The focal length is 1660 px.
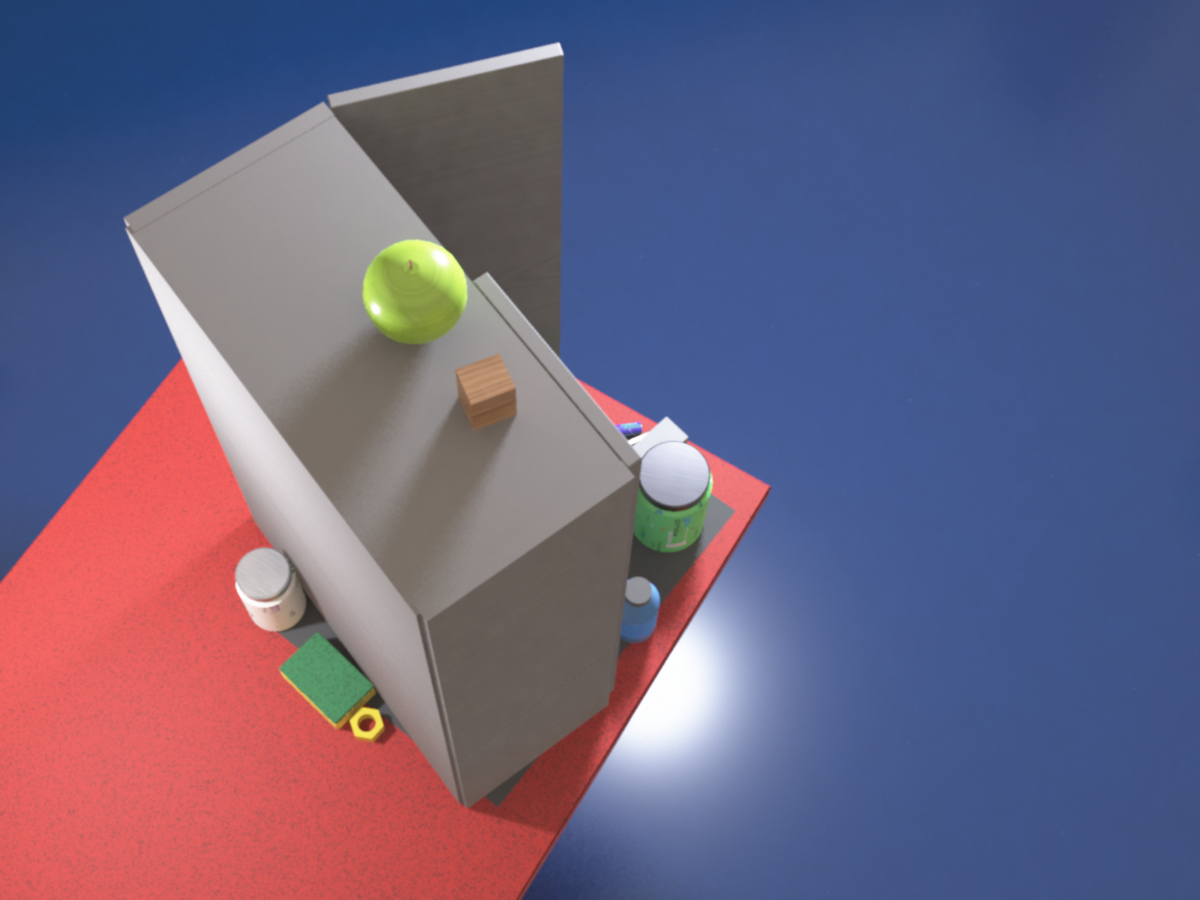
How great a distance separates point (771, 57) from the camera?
10.442 ft

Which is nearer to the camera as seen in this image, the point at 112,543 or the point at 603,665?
the point at 603,665

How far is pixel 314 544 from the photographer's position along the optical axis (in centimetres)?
150.9

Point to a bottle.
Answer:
[639,610]

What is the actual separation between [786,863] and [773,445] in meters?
0.707

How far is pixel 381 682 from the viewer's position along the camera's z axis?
1737 mm

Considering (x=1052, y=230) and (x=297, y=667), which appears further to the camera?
(x=1052, y=230)

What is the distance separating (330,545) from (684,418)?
1512 mm

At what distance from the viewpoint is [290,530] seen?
5.316ft

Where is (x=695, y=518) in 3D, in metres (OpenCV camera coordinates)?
(0.106, 0.076, 1.835)

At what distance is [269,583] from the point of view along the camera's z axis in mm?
1769

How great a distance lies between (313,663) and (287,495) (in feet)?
1.335

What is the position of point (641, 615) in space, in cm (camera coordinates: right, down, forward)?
(4.5, 17.9, 179.4)

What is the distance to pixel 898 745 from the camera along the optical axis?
2.639 meters

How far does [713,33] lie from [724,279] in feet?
1.788

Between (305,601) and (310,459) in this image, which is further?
(305,601)

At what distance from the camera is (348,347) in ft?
4.242

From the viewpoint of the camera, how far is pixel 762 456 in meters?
2.839
